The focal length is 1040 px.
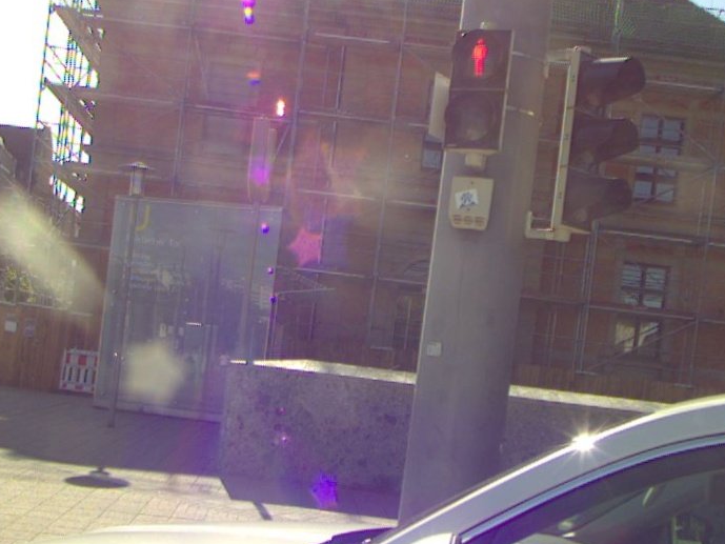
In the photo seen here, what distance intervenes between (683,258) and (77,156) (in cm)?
1712

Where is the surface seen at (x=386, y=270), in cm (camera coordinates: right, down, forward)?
(63, 2, 2892)

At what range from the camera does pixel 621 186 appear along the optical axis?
196 inches

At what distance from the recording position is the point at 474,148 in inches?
192

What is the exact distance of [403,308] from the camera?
3511 centimetres

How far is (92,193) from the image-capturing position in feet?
96.2

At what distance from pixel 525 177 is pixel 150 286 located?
636 inches

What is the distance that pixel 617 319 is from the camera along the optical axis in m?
30.1

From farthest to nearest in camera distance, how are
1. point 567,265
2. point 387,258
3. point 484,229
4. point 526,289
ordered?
point 567,265 > point 387,258 > point 526,289 > point 484,229

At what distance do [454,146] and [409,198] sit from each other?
962 inches

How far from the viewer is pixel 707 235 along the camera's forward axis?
1197 inches

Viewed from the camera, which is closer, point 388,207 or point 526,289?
point 526,289

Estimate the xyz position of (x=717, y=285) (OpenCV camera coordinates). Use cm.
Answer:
(990, 45, 3030)

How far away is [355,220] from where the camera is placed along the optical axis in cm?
2910

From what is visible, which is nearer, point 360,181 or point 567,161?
point 567,161

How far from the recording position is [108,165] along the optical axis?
96.8ft

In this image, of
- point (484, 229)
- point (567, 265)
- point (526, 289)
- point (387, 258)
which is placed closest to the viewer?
point (484, 229)

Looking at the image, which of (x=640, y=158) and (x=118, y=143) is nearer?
(x=640, y=158)

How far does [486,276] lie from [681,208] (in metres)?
26.8

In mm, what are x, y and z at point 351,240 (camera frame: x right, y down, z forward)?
(-338, -804, 29032)

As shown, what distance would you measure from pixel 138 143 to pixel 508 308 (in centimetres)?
2588

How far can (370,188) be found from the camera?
29159 millimetres

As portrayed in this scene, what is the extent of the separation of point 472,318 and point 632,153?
1.04m
